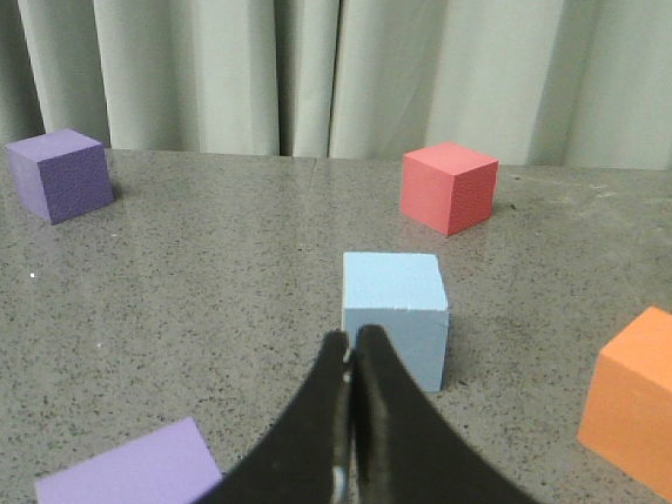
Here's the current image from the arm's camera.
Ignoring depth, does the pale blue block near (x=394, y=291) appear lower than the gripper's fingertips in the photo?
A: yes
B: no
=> B
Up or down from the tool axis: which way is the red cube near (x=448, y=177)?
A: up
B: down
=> B
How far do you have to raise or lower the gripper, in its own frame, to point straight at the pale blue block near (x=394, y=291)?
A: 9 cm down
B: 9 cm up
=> A
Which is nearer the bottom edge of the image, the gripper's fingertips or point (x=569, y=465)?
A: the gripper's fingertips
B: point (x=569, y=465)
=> B
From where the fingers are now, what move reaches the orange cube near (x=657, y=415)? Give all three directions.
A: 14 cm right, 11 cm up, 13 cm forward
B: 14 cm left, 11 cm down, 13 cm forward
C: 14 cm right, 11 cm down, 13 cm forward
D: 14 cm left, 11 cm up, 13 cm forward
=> C
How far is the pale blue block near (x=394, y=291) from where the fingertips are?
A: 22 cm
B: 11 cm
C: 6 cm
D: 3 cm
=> A
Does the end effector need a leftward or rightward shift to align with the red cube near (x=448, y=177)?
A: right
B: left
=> A
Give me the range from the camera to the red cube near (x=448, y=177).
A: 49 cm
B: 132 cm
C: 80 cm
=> A
